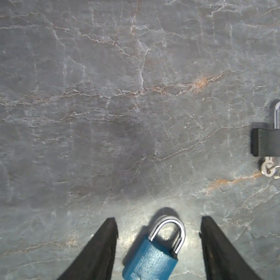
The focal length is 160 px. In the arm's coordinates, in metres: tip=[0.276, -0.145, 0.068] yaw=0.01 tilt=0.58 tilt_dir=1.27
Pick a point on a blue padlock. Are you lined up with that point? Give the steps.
Blue padlock: pixel (151, 259)
Where the gripper would land: (142, 200)
Error right in the picture ≈ 0.007 m
Error up in the picture ≈ -0.043 m
Picture right, in the arm's axes = (cos(yaw), sin(yaw)) = (cos(0.01), sin(0.01)) = (1.000, 0.010)
Picture up, in the arm's axes = (-sin(yaw), cos(yaw)) = (-0.010, 1.000)
Move = error right * picture right + error up * picture up = 0.007 * (1.000, 0.010) + (-0.043) * (-0.010, 1.000) = (0.007, -0.043) m
Target = tip + move = (0.276, -0.145) + (0.007, -0.043) = (0.283, -0.188) m
Length of the move = sqrt(0.007^2 + (-0.043)^2) = 0.044 m
Lined up (within 0.02 m)? 0.044 >= 0.02, so no
